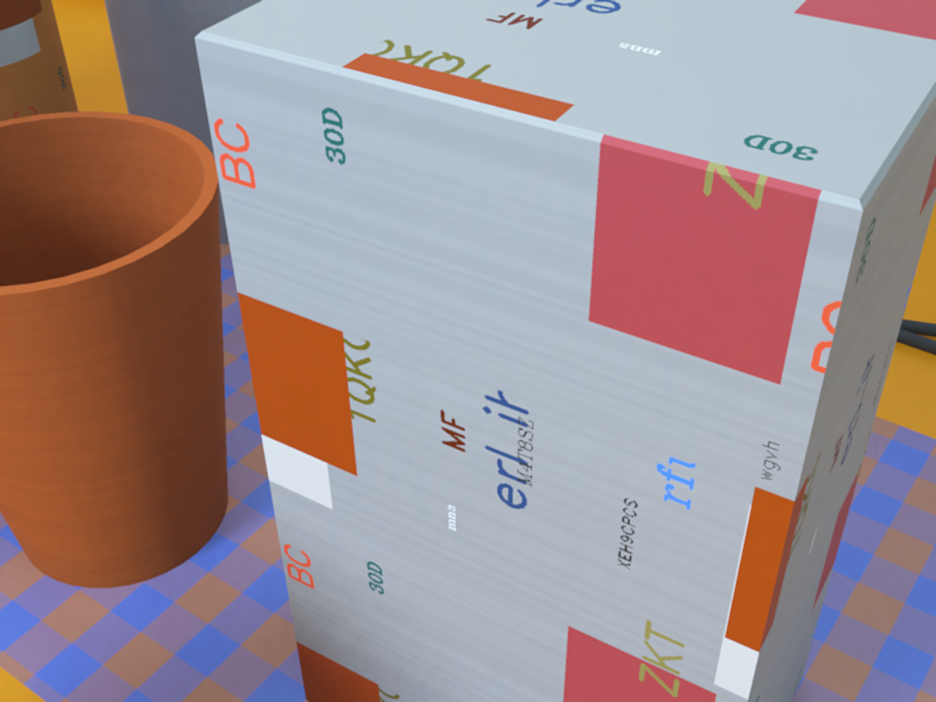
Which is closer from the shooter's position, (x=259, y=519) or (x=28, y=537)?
(x=28, y=537)

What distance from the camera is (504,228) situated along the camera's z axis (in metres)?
0.151

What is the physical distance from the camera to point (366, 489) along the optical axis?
201 mm

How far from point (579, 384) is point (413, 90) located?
4.6 centimetres

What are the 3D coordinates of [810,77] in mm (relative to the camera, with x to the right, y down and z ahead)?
(45, -36, 147)

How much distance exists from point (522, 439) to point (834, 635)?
14.1 centimetres

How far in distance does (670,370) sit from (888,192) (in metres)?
0.035

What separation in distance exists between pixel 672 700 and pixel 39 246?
0.197m

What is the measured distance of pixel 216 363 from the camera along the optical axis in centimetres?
27.2

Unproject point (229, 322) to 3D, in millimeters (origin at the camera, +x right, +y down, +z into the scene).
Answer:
(-80, -10, 378)

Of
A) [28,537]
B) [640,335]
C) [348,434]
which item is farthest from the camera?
[28,537]

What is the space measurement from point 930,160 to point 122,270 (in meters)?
0.150

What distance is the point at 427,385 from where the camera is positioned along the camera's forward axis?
6.96 inches

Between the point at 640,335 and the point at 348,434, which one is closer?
the point at 640,335

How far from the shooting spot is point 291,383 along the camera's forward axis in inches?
7.71

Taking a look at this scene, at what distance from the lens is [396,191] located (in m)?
0.158

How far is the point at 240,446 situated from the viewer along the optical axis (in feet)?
1.081

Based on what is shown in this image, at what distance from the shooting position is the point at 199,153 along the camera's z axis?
26.2cm

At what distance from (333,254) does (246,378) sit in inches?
7.48

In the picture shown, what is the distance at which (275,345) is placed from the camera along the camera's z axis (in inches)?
7.57

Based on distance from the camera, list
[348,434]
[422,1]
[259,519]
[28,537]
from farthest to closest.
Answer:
[259,519] → [28,537] → [348,434] → [422,1]

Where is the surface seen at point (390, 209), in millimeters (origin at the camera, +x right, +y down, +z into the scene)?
(-11, -20, 160)
